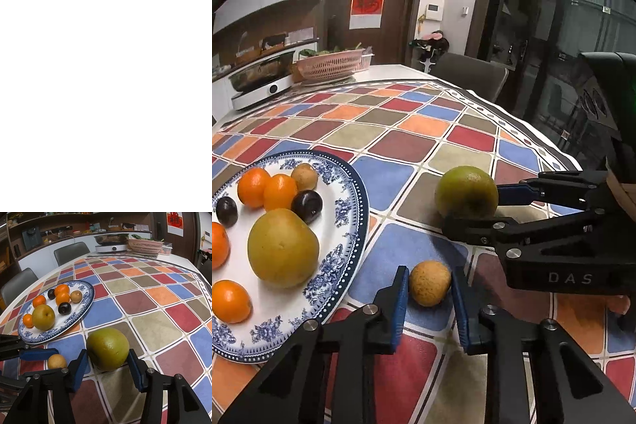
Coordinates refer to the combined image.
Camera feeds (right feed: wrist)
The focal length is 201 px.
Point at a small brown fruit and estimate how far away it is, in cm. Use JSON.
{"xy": [430, 283], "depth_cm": 10.8}
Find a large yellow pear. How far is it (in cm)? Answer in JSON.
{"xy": [281, 249], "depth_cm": 8.6}
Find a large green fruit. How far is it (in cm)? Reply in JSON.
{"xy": [466, 192], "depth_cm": 13.5}
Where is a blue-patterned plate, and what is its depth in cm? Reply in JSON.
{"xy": [347, 208], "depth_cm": 14.6}
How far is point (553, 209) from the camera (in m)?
0.201
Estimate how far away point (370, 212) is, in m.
0.163
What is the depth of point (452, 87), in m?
0.505
